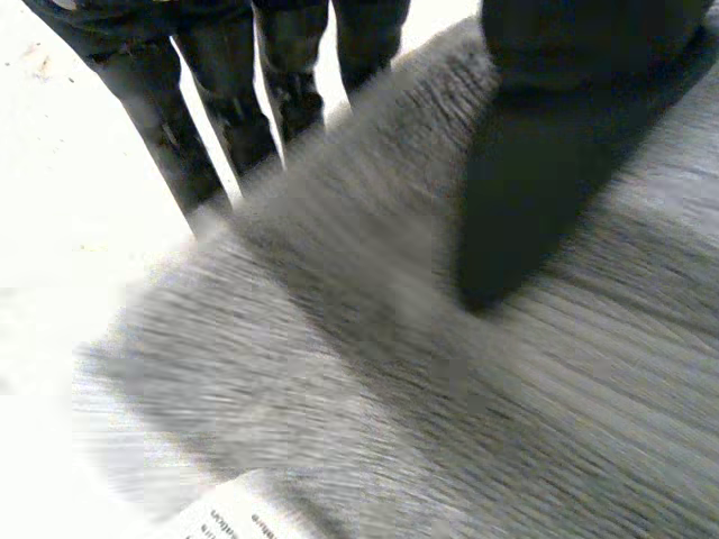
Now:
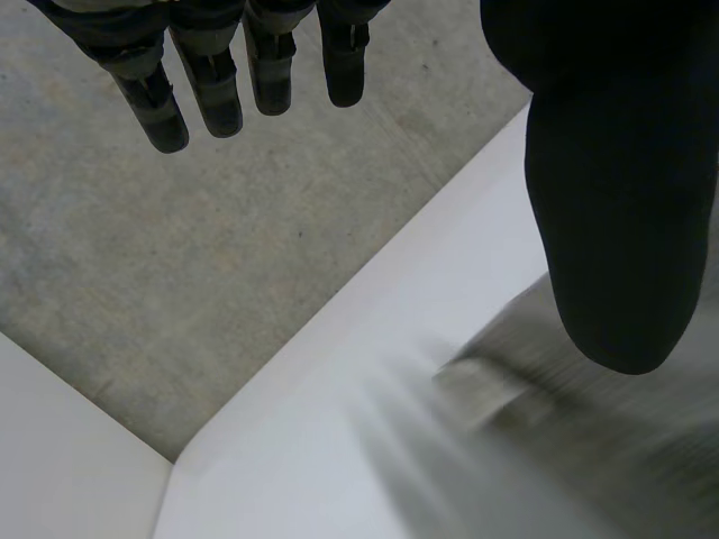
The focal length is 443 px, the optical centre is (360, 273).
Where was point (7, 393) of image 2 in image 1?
out of view
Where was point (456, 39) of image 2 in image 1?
out of view
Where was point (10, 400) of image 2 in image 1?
out of view
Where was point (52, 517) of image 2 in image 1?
out of view
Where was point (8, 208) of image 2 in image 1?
out of view
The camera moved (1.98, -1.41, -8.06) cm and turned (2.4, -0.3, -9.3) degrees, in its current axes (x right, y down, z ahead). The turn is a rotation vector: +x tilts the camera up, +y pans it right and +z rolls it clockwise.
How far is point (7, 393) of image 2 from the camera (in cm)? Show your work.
Match in image 1: out of view, so can't triangulate
Depth: about 47.7 cm
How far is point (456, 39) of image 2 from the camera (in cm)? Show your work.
Match in image 1: out of view, so can't triangulate
Depth: about 66.5 cm
